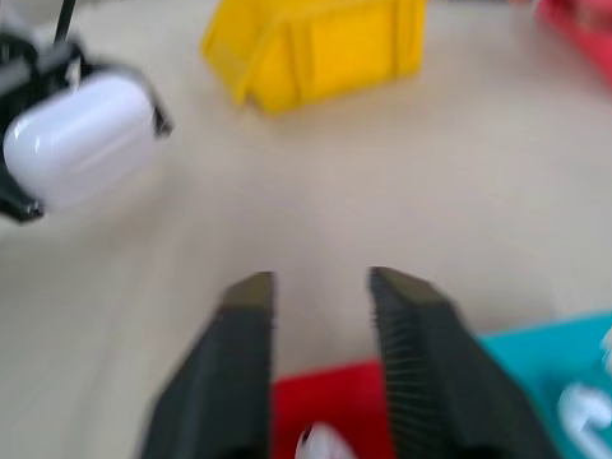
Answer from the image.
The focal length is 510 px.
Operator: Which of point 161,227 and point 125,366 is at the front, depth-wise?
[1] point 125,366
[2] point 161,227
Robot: [1]
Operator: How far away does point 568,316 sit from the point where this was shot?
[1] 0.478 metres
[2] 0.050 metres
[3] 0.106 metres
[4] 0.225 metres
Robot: [4]
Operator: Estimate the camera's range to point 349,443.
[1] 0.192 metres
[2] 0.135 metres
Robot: [1]
